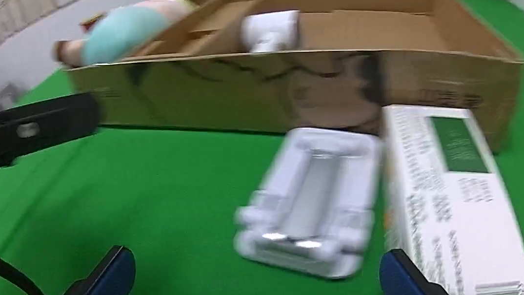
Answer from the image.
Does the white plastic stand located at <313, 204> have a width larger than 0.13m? No
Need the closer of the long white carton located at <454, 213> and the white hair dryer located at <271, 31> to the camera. long white carton
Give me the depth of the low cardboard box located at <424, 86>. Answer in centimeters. 17.4
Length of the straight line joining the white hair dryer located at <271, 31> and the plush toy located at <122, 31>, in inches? 6.4
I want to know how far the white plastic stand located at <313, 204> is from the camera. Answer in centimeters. 16.6
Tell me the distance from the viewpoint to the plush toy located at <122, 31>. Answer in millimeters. 282
